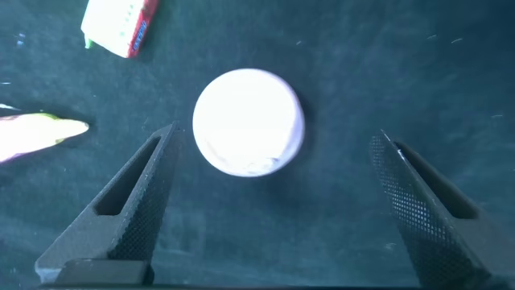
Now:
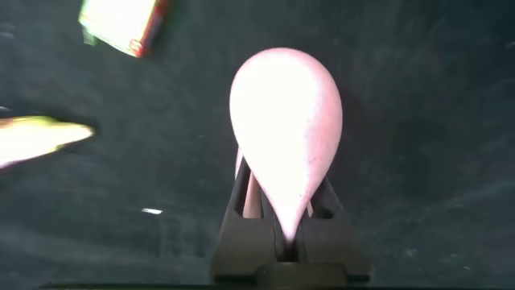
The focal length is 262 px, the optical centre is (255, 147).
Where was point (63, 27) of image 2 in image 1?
[65, 34]
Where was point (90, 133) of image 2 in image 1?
[87, 128]
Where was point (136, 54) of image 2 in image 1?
[127, 56]
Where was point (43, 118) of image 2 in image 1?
[46, 114]
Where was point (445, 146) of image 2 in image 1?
[409, 139]
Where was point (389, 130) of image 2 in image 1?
[356, 125]
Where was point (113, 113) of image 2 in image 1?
[107, 110]
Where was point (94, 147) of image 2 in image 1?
[90, 142]
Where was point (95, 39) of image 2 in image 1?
[92, 44]
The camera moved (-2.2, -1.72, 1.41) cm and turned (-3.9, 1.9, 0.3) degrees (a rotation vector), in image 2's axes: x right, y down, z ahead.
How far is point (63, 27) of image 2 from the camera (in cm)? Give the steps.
Same point in image 1: (65, 34)
Lens distortion: small
Corrected for the turn = (65, 34) rotated by (3.9, -1.9, -0.3) degrees = (44, 10)
Parallax in x = 44 - 63 = -19 px
Pixels from centre = 44 - 255 = -211 px
Depth = (focal length · move right - pixels from centre · move ahead) / parallax = (262 · (-2.2) - (-211) · 1.41) / (-19) = (-576.4 - (-297.51)) / (-19) = -278.89 / (-19) = 14.7 cm
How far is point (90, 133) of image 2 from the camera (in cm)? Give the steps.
Same point in image 1: (87, 128)
Lens distortion: small
Corrected for the turn = (87, 128) rotated by (3.9, -1.9, -0.3) degrees = (73, 110)
Parallax in y = 110 - 133 = -23 px
Pixels from centre = 110 - 147 = -37 px
Depth = (focal length · move down - pixels from centre · move ahead) / parallax = (262 · (-1.72) - (-37) · 1.41) / (-23) = (-450.64 - (-52.17)) / (-23) = -398.47 / (-23) = 17.3 cm
